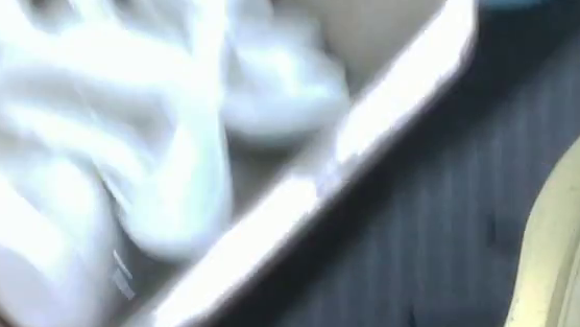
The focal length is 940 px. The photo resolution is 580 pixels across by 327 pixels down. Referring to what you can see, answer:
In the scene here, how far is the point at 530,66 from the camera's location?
17.64 inches

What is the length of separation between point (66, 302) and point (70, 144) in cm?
6.4

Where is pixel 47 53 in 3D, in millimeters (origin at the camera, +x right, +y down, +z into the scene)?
(-98, -44, 379)

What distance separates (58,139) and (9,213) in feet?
0.119

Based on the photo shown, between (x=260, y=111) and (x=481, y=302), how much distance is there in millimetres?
128

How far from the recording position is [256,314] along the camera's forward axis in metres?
0.401

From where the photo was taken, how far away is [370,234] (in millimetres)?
417

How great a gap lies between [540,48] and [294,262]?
0.157 metres

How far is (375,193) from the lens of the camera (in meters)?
0.422

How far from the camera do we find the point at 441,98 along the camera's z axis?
1.439ft

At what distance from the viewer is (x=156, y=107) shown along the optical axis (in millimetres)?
382

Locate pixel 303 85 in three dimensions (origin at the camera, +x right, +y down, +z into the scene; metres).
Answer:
(0.006, -0.033, 0.403)

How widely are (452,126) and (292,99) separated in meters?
0.082

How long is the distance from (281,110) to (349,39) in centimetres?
4.3

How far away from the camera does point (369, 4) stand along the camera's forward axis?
39.0 centimetres

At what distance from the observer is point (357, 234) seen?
41.7cm

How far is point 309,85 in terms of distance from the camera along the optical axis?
1.325 feet

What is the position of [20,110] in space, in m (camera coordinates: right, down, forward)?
(-0.108, -0.021, 0.376)
